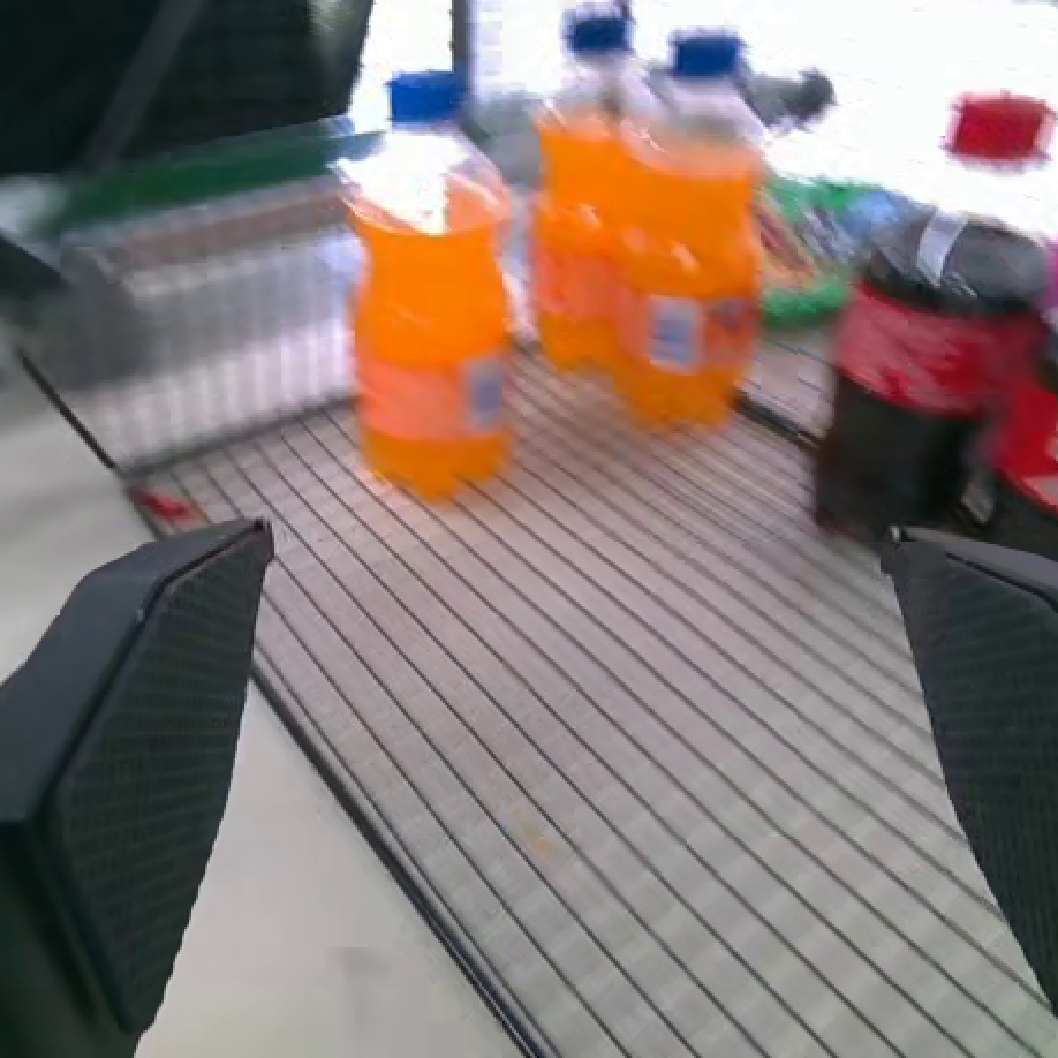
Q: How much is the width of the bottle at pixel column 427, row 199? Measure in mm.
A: Maybe 54 mm.
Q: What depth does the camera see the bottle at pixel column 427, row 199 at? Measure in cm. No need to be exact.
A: Somewhere near 31 cm.
